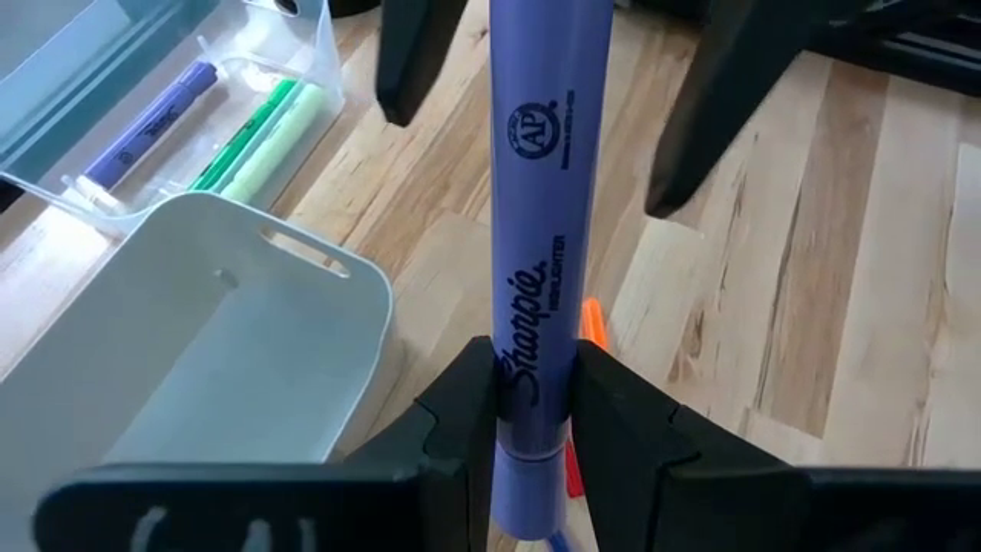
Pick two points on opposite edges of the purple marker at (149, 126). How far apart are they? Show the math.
Actual size: about 13.0 cm
Endpoints: (95, 182), (211, 64)
Apparent size = sqrt((211 - 95)^2 + (182 - 64)^2) = 165 px
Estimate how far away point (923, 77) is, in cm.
42.1
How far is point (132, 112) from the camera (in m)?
0.384
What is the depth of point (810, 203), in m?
0.380
